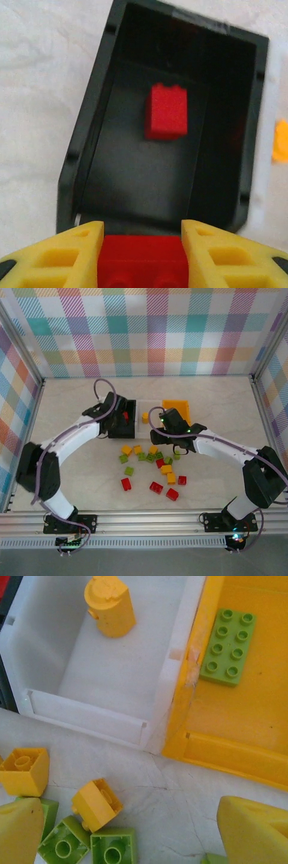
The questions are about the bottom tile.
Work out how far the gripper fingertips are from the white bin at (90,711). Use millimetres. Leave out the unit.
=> 93
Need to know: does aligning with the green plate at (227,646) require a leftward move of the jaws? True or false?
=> false
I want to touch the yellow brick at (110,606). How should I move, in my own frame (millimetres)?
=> left 14, up 72, forward 134
